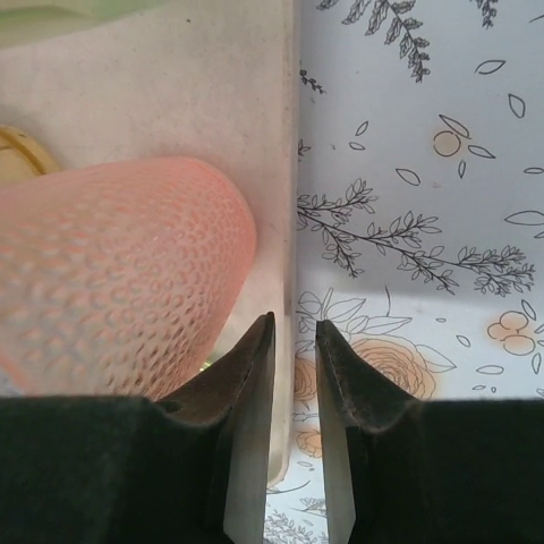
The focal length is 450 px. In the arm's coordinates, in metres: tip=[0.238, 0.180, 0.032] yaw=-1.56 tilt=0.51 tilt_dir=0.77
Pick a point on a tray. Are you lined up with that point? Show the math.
Tray: at (162, 91)
Where the gripper would land: (316, 296)
Offset right in the picture ≈ -0.051 m
Offset up in the picture ≈ 0.071 m
Picture right, in the arm's axes = (cos(yaw), sin(yaw)) = (cos(-1.56), sin(-1.56)) = (0.011, -1.000)
Picture up, in the arm's axes = (-sin(yaw), cos(yaw)) = (1.000, 0.011)
Move = offset right · picture right + offset up · picture up = -0.051 · (0.011, -1.000) + 0.071 · (1.000, 0.011) = (0.070, 0.052) m
Target = tip + move = (0.238, 0.180) + (0.070, 0.052) = (0.308, 0.232) m
Distance to move = √(0.070² + 0.052²) = 0.087 m
Lined up (within 0.02 m)? 0.087 ≥ 0.02, so no
